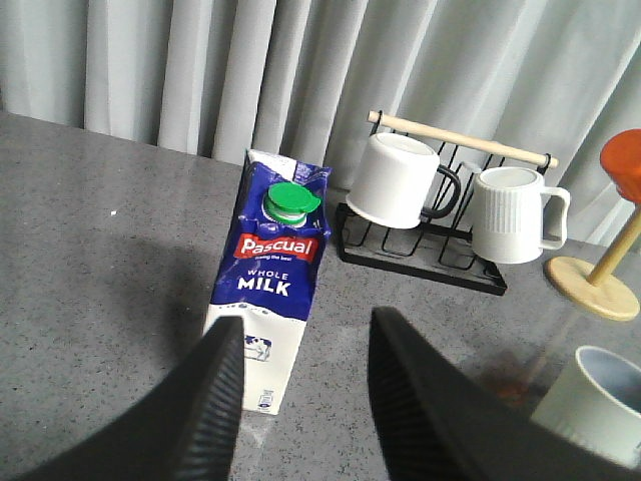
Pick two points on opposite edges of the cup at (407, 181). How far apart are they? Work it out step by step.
Physical size ≈ 10.5 cm
Endpoints: (391, 226), (422, 143)
Size in pixels = √((422 − 391)² + (226 − 143)²) = 89 px
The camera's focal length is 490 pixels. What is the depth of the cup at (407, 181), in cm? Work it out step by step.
Distance from the camera = focal length × physical size ÷ size in pixels = 490 × 10.5 ÷ 89 = 57.8 cm
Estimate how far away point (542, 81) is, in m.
0.73
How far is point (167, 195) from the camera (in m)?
0.64
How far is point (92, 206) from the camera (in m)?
0.57
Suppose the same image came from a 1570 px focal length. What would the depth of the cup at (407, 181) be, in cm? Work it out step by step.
Distance from the camera = focal length × physical size ÷ size in pixels = 1570 × 10.5 ÷ 89 = 185.2 cm
